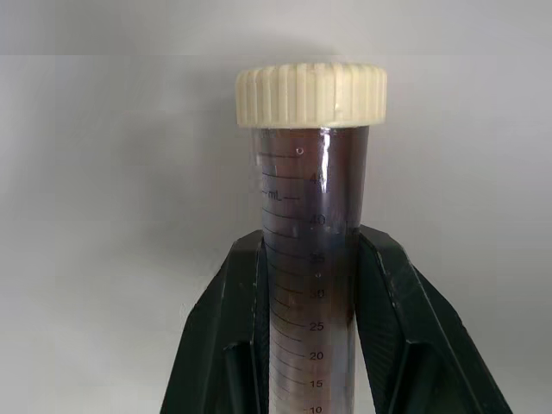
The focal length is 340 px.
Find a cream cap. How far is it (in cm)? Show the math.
Location: (302, 95)
Edge pixels: (236, 97), (385, 94)
Apparent size = sqrt((385 - 236)^2 + (97 - 94)^2) = 149 px
True size ≈ 3.1 cm
Distance = focal length * true size / apparent size = 340 * 3.1 / 149 = 7.1 cm
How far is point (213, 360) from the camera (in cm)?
5.8
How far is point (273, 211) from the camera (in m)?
0.08
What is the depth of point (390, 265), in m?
0.07
